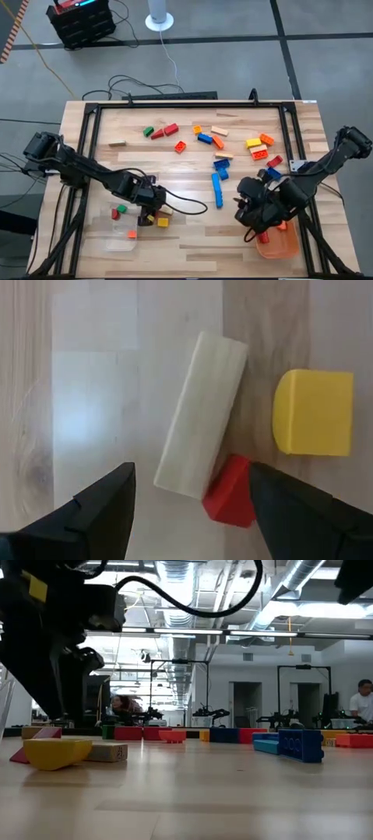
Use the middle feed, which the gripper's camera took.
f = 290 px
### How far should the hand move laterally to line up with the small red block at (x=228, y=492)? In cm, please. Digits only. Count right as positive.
1.8

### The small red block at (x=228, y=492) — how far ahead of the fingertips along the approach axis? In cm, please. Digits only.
1.3

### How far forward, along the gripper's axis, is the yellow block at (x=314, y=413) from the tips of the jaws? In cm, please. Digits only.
2.7

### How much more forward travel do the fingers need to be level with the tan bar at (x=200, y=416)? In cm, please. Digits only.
3.0

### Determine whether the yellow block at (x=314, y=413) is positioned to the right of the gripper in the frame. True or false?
true

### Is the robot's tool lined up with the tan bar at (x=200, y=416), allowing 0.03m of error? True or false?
true

